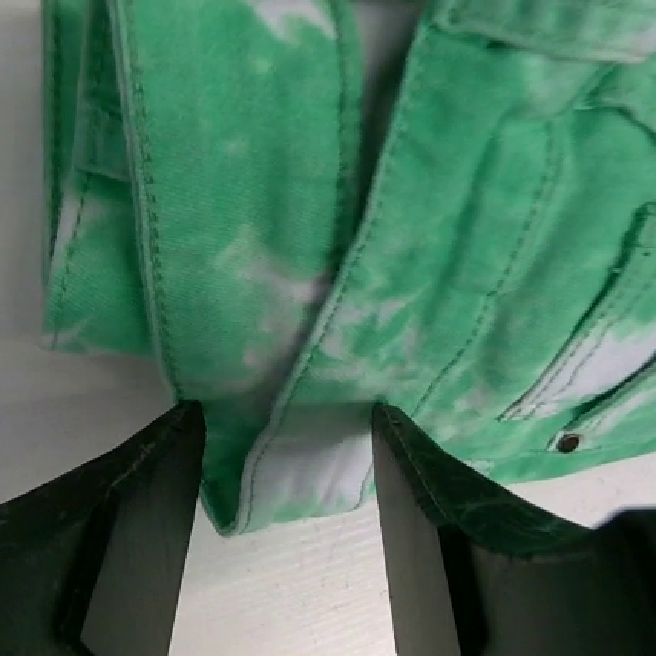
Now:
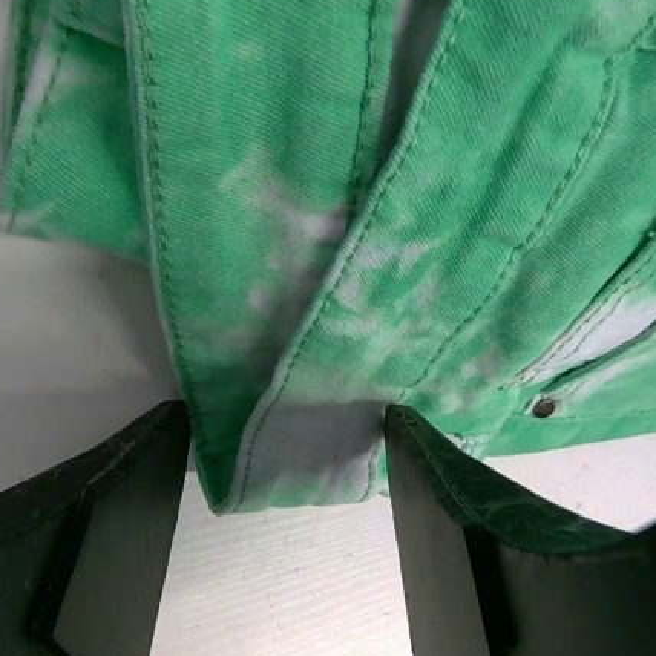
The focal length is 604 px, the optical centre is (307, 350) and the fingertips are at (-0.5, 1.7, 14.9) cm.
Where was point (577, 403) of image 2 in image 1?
[601, 436]
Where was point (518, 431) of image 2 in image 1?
[544, 466]
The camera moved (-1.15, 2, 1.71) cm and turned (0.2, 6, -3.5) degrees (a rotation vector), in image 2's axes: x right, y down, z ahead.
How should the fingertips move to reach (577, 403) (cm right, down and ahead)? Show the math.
In image 1: (601, 436)
Lens distortion: small
Corrected for the turn = (601, 436) rotated by (-0.2, -6, 3.5) degrees = (521, 450)
Parallax in x = 521 - 577 = -56 px
Pixels from centre = 521 - 307 = 214 px
Depth = (focal length × move right - pixels from centre × move ahead) / parallax = (604 × (-1.15) - 214 × 1.71) / (-56) = (-694.6 - 365.94) / (-56) = -1060.54 / (-56) = 18.9 cm
Right of the camera = (x - centre x) × depth / focal length = (577 - 307) × 18.9 / 604 = 8.4 cm
Down from the camera = (y - centre y) × depth / focal length = (403 - 350) × 18.9 / 604 = 1.7 cm
Offset = (right, down, depth) - fingertips = (8.4, 1.7, 18.9) - (-0.5, 1.7, 14.9) = (8.9, 0.0, 4.0) cm
Between the fingers? no
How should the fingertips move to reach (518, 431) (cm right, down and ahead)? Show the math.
In image 1: (544, 466)
Lens distortion: small
Corrected for the turn = (544, 466) rotated by (-0.2, -6, 3.5) degrees = (467, 476)
Parallax in x = 467 - 518 = -51 px
Pixels from centre = 467 - 307 = 160 px
Depth = (focal length × move right - pixels from centre × move ahead) / parallax = (604 × (-1.15) - 160 × 1.71) / (-51) = (-694.6 - 273.6) / (-51) = -968.2 / (-51) = 19.0 cm
Right of the camera = (x - centre x) × depth / focal length = (518 - 307) × 19.0 / 604 = 6.6 cm
Down from the camera = (y - centre y) × depth / focal length = (431 - 350) × 19.0 / 604 = 2.5 cm
Offset = (right, down, depth) - fingertips = (6.6, 2.5, 19.0) - (-0.5, 1.7, 14.9) = (7.1, 0.8, 4.1) cm
Between the fingers? no
